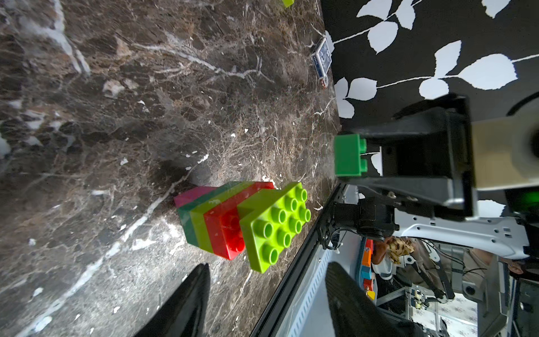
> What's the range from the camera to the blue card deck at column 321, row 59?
Approx. 49.3 cm
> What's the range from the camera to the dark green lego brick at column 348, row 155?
Approx. 15.3 cm
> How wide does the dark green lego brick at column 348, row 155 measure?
Approx. 2.0 cm
